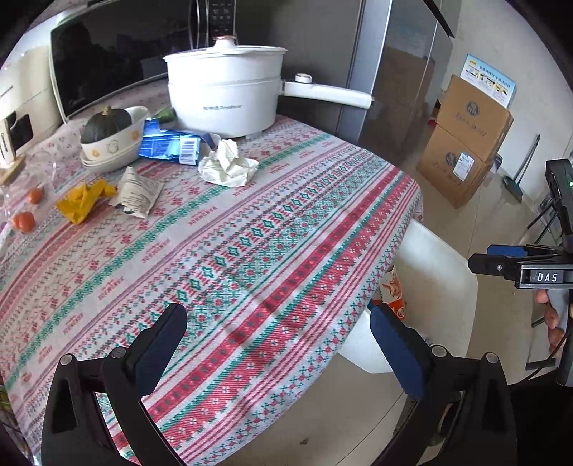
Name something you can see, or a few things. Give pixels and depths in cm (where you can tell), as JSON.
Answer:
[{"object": "dark squash", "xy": [106, 124]}, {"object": "grey refrigerator", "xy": [394, 90], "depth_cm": 45.7}]

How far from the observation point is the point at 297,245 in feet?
0.784

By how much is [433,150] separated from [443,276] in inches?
34.87

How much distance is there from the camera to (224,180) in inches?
10.76

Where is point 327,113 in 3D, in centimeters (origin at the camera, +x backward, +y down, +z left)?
(-52.8, -35.8, -13.2)

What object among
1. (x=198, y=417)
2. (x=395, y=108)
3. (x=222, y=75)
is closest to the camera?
(x=198, y=417)

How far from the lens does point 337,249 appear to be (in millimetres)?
239

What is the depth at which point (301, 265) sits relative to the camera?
0.223 m

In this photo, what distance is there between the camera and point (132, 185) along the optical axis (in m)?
0.240

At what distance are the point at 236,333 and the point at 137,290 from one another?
0.113 meters

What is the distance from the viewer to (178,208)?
0.849ft

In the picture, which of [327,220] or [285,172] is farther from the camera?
[285,172]

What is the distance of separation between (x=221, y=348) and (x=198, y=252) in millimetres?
103

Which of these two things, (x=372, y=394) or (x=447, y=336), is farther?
(x=372, y=394)

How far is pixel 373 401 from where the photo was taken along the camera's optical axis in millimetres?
373

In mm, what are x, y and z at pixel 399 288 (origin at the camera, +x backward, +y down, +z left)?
(-410, 98, -252)

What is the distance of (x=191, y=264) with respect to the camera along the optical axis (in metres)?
0.213

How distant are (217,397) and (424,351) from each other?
0.155 metres
